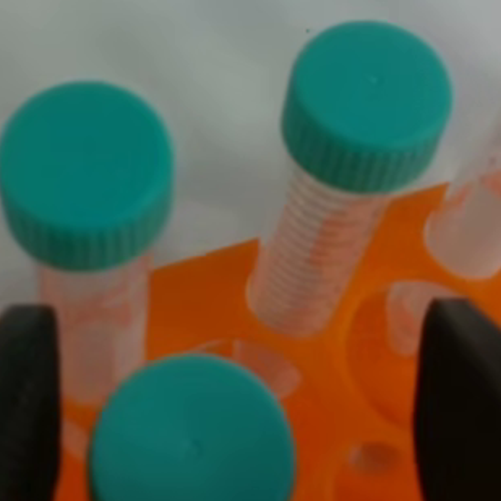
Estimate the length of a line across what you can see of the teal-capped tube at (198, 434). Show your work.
Physical size ≈ 1.9 cm
Opposite edges: (93, 434), (292, 434)
Apparent size = 292 − 93 = 199 px
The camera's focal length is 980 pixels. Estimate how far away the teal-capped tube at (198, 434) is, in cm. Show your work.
Depth = focal length × physical size ÷ apparent size = 980 × 1.9 ÷ 199 = 9.4 cm
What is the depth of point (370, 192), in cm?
13.1
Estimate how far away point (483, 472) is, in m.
0.10
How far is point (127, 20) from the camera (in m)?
0.28
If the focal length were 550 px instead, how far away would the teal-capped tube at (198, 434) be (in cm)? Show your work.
Depth = focal length × physical size ÷ apparent size = 550 × 1.9 ÷ 199 = 5.3 cm
